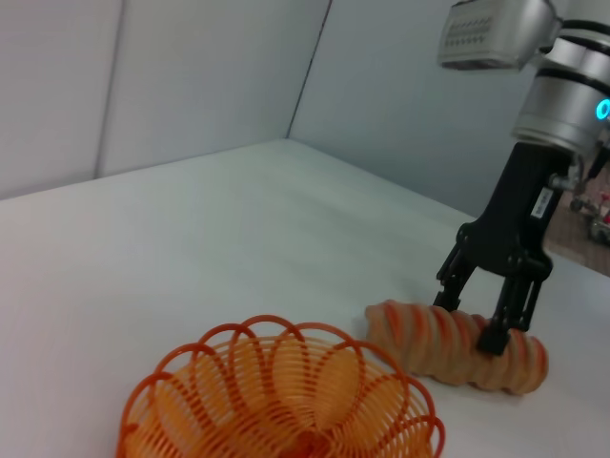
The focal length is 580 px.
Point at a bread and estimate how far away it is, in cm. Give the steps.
Pixel: (424, 333)
Edge pixels: (367, 329), (548, 367)
Apparent size = sqrt((548 - 367)^2 + (367 - 329)^2) = 185 px
Physical size: about 13.0 cm
Depth = focal length * physical size / apparent size = 580 * 13.0 / 185 = 40.8 cm
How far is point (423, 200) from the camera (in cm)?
79.8
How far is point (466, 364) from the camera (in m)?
0.395
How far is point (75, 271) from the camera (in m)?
0.401
